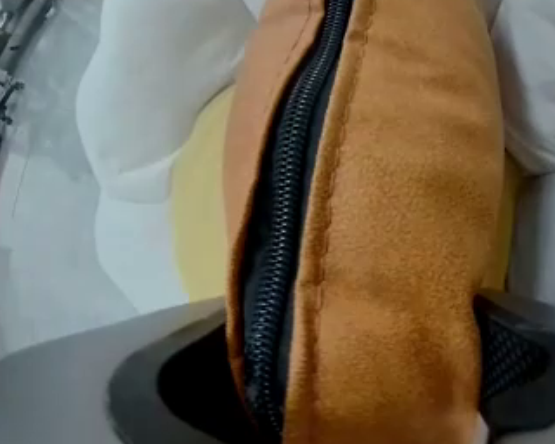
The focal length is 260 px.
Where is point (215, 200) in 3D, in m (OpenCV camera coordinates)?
(-0.064, -0.021, 0.282)

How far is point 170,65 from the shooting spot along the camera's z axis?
0.276 meters

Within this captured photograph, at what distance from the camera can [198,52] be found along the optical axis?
0.893 feet

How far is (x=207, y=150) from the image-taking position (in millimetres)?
296

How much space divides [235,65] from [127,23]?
144mm

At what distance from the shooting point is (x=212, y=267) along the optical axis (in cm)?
28.8

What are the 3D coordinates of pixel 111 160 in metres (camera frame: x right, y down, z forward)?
(-0.228, -0.073, 0.345)

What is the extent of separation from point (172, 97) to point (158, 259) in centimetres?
20.1

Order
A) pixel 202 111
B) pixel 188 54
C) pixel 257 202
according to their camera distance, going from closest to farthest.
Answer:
pixel 257 202 → pixel 188 54 → pixel 202 111

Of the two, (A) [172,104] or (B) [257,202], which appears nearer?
(B) [257,202]

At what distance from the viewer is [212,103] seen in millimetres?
306

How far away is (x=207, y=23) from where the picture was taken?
0.255m

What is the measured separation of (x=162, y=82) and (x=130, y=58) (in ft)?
0.170

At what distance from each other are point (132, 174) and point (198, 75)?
15.4 centimetres

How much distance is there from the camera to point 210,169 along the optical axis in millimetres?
290

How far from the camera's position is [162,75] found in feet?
0.927

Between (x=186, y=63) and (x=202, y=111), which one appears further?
(x=202, y=111)

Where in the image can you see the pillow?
(391,177)
